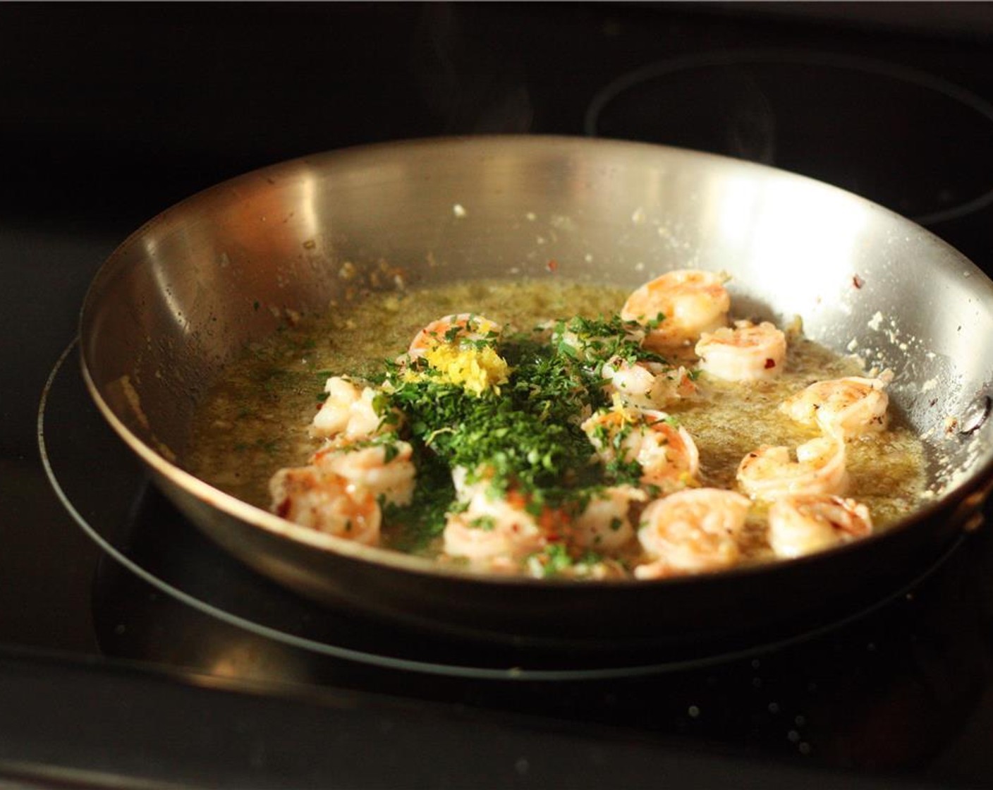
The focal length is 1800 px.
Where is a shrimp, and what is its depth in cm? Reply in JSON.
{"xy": [645, 444], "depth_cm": 57.9}
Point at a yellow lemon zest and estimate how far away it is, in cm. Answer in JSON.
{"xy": [470, 367], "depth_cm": 60.0}
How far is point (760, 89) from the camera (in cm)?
80.5
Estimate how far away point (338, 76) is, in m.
0.795
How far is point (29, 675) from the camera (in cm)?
48.4
